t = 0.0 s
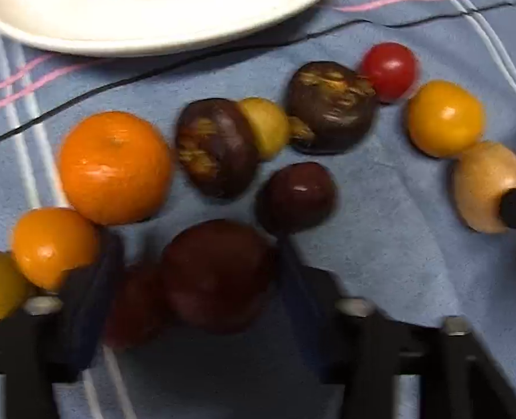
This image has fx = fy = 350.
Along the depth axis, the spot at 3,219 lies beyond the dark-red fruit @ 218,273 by 1 inch.
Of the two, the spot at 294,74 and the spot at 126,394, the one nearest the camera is the spot at 126,394.
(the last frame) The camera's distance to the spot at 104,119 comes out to 5 inches.
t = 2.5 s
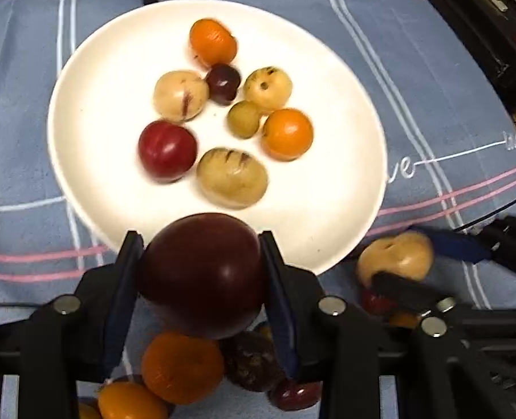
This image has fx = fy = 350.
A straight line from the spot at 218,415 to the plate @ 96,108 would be 9 inches long.
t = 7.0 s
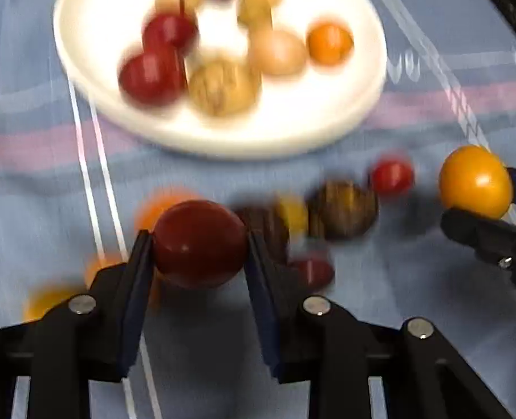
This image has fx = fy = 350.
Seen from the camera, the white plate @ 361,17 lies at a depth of 10 inches.
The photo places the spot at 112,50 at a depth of 8 inches.
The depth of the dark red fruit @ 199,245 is 4 inches.
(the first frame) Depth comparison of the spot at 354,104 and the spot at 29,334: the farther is the spot at 354,104.
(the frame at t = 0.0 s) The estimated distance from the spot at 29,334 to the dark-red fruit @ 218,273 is 2 inches.
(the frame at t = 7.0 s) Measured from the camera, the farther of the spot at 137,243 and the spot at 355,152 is the spot at 355,152.
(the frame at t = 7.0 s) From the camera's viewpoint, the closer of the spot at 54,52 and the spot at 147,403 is the spot at 147,403.
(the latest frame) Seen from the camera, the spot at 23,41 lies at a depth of 8 inches.
